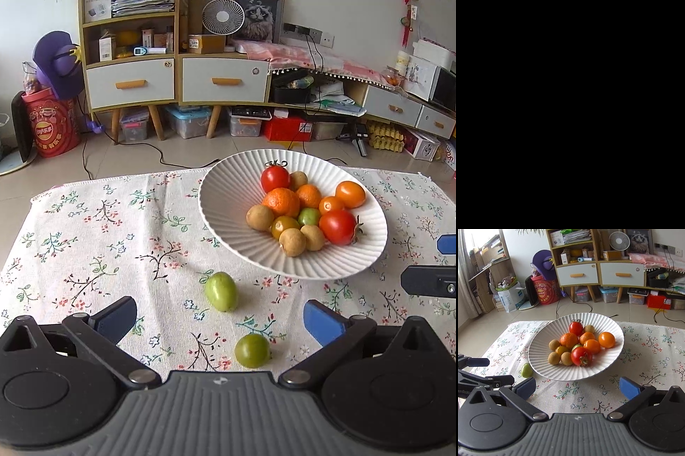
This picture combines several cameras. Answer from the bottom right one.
* **depth at the oval green fruit at [526, 370]:** 10.6 inches
* **depth reading for the surface at [611, 357]:** 8.8 inches
* **depth at the surface at [631, 447]:** 1.3 inches
* **the surface at [670, 382] camera depth:** 7.4 inches
